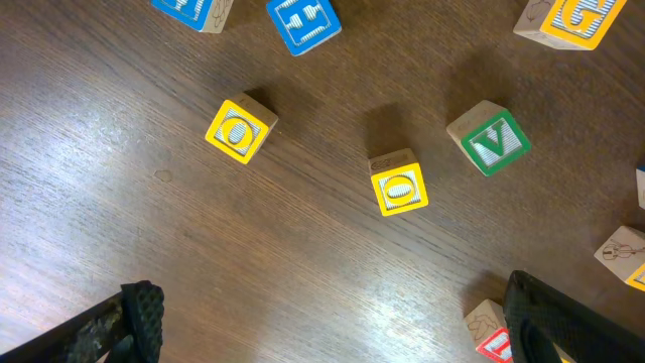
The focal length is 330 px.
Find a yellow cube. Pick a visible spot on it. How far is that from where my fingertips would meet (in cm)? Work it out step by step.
Where the fingertips would meet: pixel (319, 297), depth ≈ 9.5 cm
Yellow cube: pixel (395, 169), depth ≈ 19.9 cm
Ahead = object depth - fingertip depth = 19.9 - 9.5 = 10.4 cm
Right of the fingertips ≈ 4.5 cm
Down from the fingertips ≈ -4.1 cm
Distance = √(ahead² + right² + down²) = √(10.4² + 4.5² + (-4.1)²) = 12.1 cm
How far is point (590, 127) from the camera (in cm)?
20.8
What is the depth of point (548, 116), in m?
0.208
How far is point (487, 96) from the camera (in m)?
0.206
